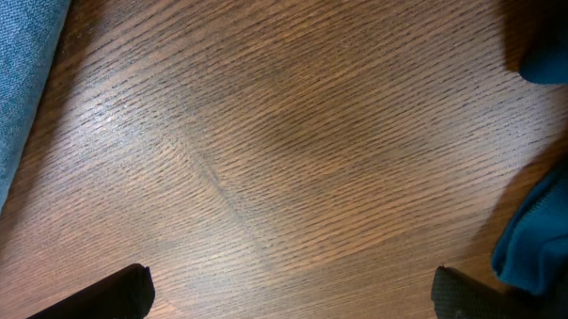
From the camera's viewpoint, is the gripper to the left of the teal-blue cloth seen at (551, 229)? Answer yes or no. Yes.
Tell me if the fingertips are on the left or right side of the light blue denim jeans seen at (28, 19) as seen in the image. right
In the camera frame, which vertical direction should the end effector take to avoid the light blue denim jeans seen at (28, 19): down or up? down
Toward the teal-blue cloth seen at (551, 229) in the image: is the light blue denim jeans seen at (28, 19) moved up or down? down
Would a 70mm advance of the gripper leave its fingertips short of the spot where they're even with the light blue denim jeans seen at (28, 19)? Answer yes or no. No.
